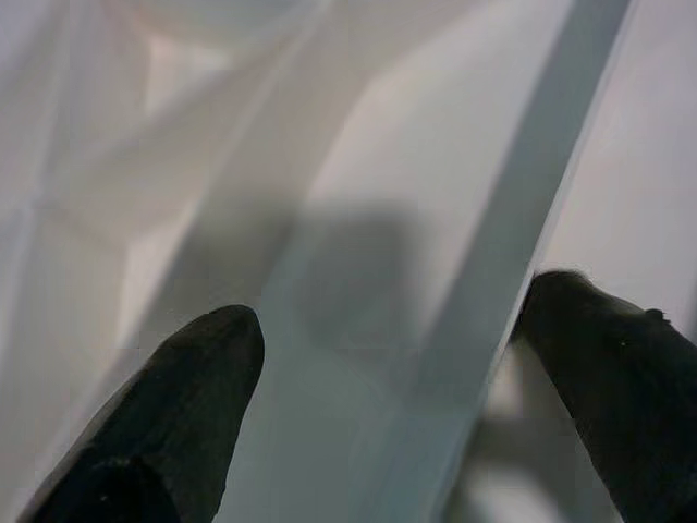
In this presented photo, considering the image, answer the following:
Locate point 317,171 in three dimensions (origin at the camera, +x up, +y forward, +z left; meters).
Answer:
(0.027, 0.137, 0.012)

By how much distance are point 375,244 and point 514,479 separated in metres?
0.07

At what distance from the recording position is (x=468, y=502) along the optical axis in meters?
0.09

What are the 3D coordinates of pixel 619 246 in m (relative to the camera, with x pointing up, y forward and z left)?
(0.003, 0.097, -0.057)

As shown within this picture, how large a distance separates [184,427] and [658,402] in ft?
0.22

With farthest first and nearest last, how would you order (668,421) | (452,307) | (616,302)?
1. (452,307)
2. (616,302)
3. (668,421)

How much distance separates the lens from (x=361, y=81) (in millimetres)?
136

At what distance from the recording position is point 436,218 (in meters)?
0.12

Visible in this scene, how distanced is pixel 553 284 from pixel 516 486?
0.04 m

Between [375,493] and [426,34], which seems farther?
[426,34]

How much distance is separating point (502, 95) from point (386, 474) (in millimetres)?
106

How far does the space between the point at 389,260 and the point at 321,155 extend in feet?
0.13

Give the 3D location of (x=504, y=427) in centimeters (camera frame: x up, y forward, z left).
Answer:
(-3.6, 9.5, -3.2)

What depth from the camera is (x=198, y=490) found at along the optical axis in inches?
2.65

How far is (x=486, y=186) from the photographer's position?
0.12m

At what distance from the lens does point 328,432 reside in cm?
10.9

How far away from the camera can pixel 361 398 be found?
11.1 cm

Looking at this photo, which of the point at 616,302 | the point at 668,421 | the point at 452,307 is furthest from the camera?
the point at 452,307

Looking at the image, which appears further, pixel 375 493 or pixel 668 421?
pixel 375 493

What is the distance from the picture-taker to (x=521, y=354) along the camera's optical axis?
0.318ft

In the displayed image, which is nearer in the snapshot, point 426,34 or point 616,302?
point 616,302

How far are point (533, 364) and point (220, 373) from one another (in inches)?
2.54

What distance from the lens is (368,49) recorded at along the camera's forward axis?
0.13 m
